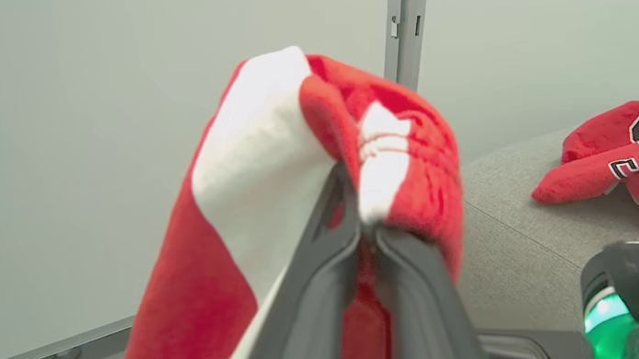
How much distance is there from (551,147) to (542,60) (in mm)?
478

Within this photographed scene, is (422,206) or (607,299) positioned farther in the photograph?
(607,299)

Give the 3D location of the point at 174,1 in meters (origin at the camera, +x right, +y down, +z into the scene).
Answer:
(-0.177, -0.220, 0.551)

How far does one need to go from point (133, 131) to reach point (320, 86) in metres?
0.560

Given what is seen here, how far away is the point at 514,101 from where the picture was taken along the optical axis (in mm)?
976

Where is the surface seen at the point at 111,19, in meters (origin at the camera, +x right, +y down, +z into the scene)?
(-0.241, -0.187, 0.526)

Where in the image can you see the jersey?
(628, 141)

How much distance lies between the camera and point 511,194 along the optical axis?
51.0cm

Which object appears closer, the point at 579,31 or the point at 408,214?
the point at 408,214

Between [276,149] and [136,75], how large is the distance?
532 mm

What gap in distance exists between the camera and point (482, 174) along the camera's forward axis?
55.8 cm

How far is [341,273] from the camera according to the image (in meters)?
0.074

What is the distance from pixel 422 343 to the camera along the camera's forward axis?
6.3 cm

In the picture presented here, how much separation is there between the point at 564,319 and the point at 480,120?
0.601 m

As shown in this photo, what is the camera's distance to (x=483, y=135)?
38.25 inches

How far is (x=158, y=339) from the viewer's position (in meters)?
0.126

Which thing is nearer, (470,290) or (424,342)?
(424,342)

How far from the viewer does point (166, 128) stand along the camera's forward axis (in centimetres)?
61.4
